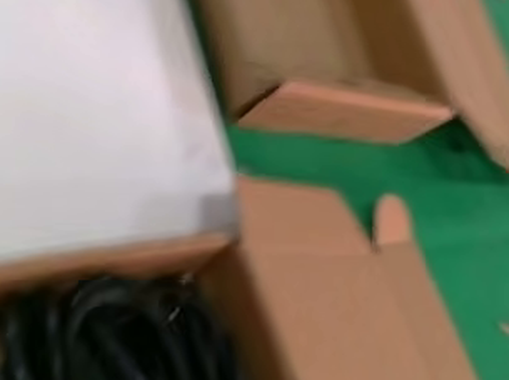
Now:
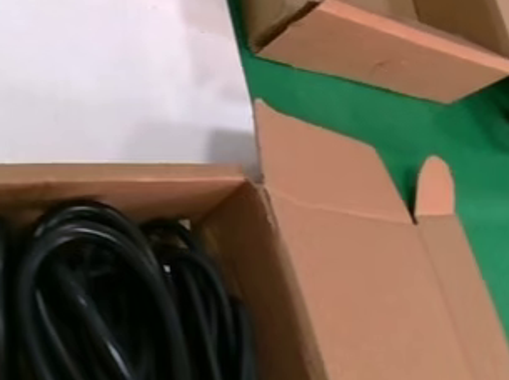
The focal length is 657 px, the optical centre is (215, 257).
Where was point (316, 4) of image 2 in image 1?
[278, 86]
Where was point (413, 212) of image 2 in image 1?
[373, 243]
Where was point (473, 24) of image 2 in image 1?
[417, 76]
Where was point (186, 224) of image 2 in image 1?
[186, 276]
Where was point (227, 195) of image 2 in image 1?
[217, 254]
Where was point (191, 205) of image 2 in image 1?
[189, 263]
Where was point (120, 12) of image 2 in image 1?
[122, 106]
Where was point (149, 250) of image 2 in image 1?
[160, 304]
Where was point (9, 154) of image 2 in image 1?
[46, 234]
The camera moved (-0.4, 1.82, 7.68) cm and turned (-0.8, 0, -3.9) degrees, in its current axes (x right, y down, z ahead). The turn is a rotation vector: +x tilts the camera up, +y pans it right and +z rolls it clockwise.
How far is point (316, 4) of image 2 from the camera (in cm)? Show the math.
Same point in image 1: (278, 86)
Lens distortion: small
Corrected for the turn = (278, 86) rotated by (0.8, 0, 3.9) degrees = (290, 81)
Shift in y = 81 − 4 = 77 px
Pixels from centre = 81 − 257 = -176 px
Depth = (focal length × move down − pixels from centre × move ahead) ÷ shift = (657 × 1.82 − (-176) × 7.68) ÷ 77 = (1195.74 − (-1351.68)) ÷ 77 = 2547.42 ÷ 77 = 33.1 cm
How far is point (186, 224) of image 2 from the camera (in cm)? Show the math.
Same point in image 1: (186, 276)
Lens distortion: small
Corrected for the turn = (186, 276) rotated by (0.8, 0, 3.9) degrees = (185, 265)
Shift in y = 265 − 224 = 41 px
Pixels from centre = 265 − 257 = 8 px
Depth = (focal length × move down − pixels from centre × move ahead) ÷ shift = (657 × 1.82 − 8 × 7.68) ÷ 41 = (1195.74 − 61.44) ÷ 41 = 1134.3 ÷ 41 = 27.7 cm
